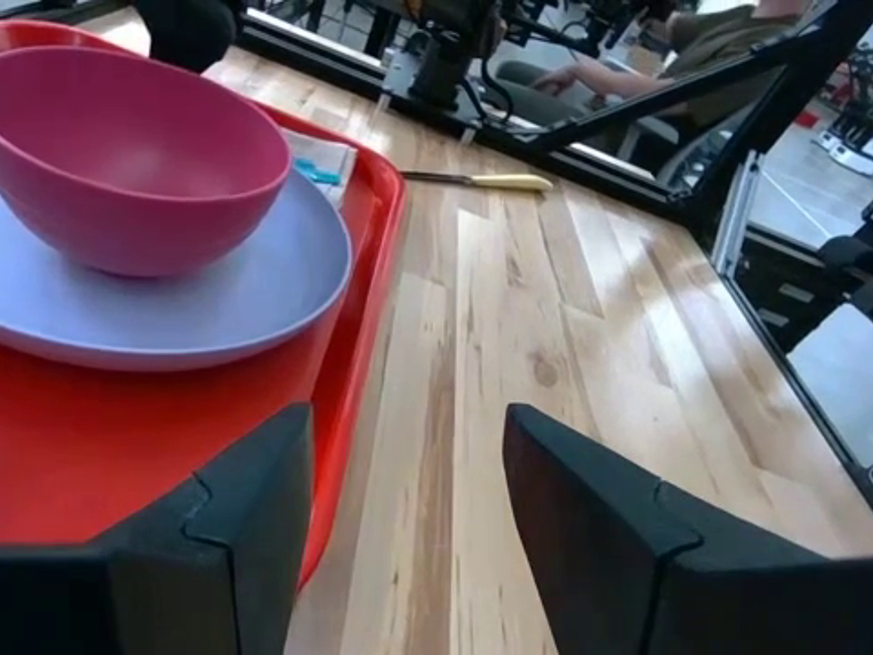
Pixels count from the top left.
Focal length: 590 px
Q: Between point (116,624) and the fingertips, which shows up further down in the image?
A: point (116,624)
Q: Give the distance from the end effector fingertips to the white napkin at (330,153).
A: about 43.5 centimetres
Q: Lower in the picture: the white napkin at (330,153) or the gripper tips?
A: the gripper tips
